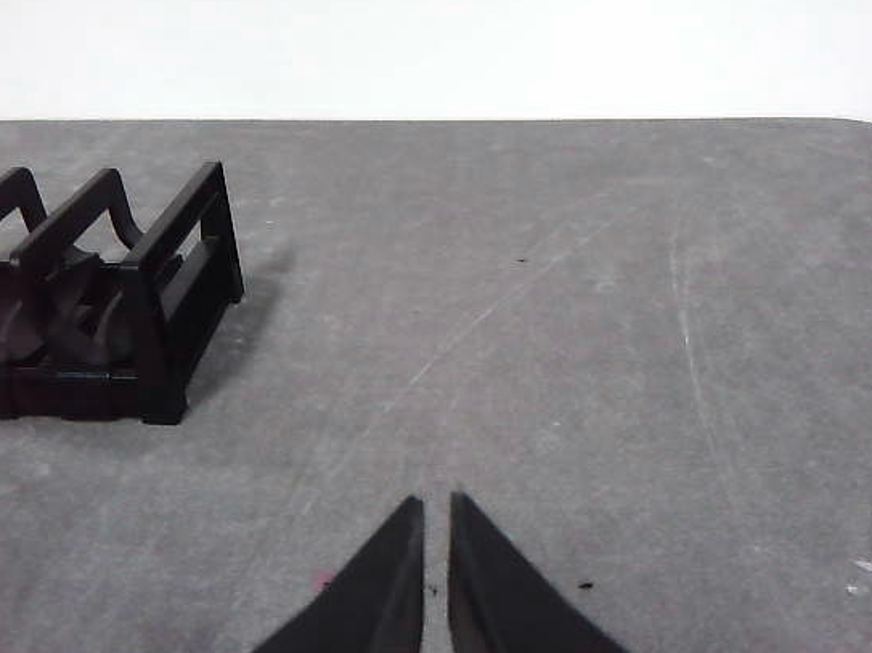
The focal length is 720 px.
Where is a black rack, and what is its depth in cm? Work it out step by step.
Location: (58, 331)
Edge pixels: (75, 194), (75, 417)
Span in the image = 417 − 194 = 223 px
True span ≈ 10.2 cm
Distance = focal length × true span ÷ span in the image = 720 × 10.2 ÷ 223 = 32.9 cm
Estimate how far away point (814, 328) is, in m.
0.391
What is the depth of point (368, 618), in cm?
8.2
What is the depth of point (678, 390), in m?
0.345
